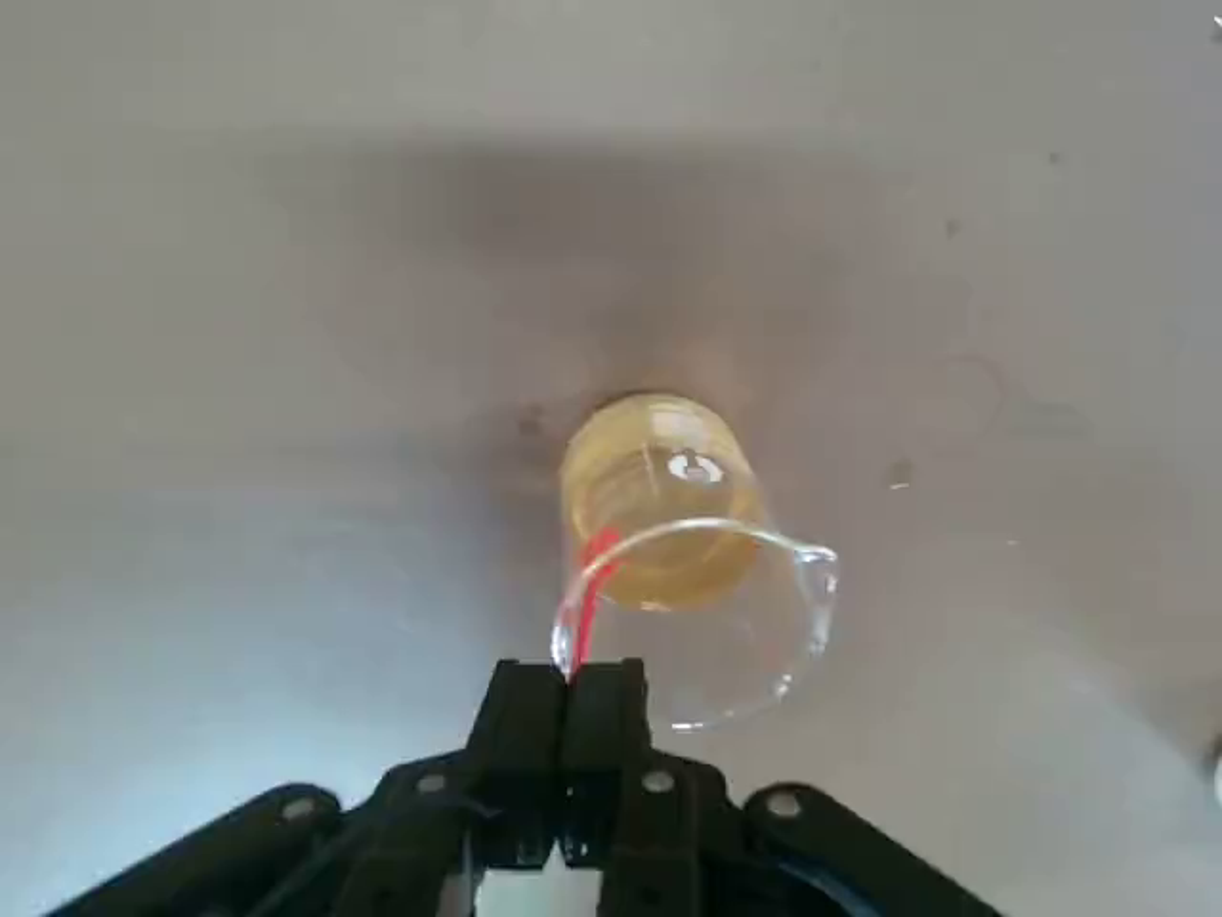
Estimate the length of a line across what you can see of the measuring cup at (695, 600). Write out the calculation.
Real size ≈ 11.0 cm
Endpoints: (690, 730), (704, 406)
Size in the image = √((704 − 690)² + (730 − 406)²) = 324 px
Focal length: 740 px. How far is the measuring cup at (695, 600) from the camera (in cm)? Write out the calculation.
Depth = focal length × real size / size in the image = 740 × 11.0 / 324 = 25.1 cm
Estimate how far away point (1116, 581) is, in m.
0.334
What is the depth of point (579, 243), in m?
0.245
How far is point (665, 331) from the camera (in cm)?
26.2
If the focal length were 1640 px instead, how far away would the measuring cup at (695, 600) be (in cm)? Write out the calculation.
Depth = focal length × real size / size in the image = 1640 × 11.0 / 324 = 55.7 cm
